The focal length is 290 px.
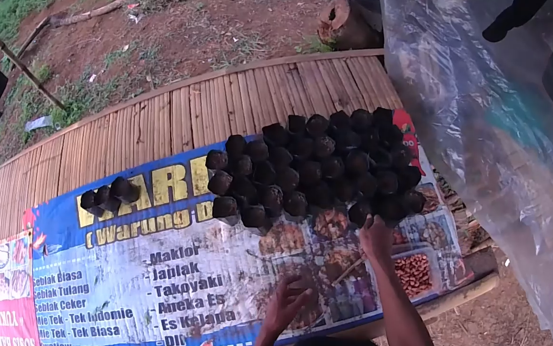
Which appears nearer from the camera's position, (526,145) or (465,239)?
(526,145)

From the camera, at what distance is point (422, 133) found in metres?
1.01

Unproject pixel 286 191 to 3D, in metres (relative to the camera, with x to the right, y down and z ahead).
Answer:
(0.024, 0.044, 0.696)

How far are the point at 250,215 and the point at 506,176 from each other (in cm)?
88.2

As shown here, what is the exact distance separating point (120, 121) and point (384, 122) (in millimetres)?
880

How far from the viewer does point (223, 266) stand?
2.291 feet

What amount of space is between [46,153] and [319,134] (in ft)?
3.57

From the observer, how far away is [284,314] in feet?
1.73

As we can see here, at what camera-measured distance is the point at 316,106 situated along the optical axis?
868mm

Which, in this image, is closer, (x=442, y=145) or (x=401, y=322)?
(x=401, y=322)

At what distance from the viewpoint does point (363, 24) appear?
1062 millimetres

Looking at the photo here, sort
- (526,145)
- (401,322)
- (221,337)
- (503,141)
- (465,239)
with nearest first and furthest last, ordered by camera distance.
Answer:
(401,322) < (221,337) < (526,145) < (503,141) < (465,239)

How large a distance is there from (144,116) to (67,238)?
48.9 cm

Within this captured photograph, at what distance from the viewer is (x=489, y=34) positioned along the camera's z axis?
0.42 metres

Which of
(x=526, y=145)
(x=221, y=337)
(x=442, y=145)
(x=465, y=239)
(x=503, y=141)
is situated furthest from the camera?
(x=465, y=239)

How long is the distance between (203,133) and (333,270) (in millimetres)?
545

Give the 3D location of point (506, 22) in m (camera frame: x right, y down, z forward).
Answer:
(0.433, -0.313, 0.379)

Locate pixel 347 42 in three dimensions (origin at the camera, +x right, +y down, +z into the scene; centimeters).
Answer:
(26.7, -51.9, 105.0)

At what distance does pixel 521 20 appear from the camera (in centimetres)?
35.8

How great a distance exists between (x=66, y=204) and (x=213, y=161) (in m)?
0.59

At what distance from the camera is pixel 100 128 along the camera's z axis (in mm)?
939

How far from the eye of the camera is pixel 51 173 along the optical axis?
2.928 feet

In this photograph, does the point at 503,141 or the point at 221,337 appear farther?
the point at 503,141
